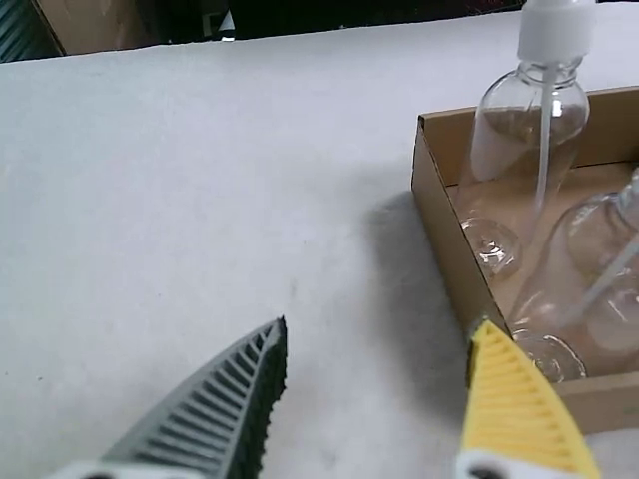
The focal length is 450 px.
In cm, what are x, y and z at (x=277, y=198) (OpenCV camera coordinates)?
(-3.0, -3.0, 31.1)

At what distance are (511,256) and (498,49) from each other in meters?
0.24

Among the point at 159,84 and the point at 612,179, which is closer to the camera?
the point at 612,179

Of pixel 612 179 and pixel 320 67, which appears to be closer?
pixel 612 179

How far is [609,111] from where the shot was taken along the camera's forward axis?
0.26m

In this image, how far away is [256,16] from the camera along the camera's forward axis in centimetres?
63.7

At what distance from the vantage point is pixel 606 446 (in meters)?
0.19

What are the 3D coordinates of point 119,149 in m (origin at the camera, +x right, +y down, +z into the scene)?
(-0.160, -0.073, 0.361)

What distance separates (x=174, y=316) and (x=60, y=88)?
302mm

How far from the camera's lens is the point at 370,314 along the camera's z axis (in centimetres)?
24.7

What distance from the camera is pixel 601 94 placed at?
254 mm

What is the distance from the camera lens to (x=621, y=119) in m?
0.27

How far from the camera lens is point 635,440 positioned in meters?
0.20

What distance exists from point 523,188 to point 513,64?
233 millimetres

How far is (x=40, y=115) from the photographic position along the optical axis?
40.1 centimetres

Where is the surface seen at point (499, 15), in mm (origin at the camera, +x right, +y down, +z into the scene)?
(176, -222, 445)

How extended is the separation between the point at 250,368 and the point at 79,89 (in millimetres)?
417

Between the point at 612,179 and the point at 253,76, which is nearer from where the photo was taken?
the point at 612,179

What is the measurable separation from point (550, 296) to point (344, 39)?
1.160 feet

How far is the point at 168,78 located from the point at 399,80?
0.703 ft

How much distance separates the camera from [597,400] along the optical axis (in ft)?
0.56
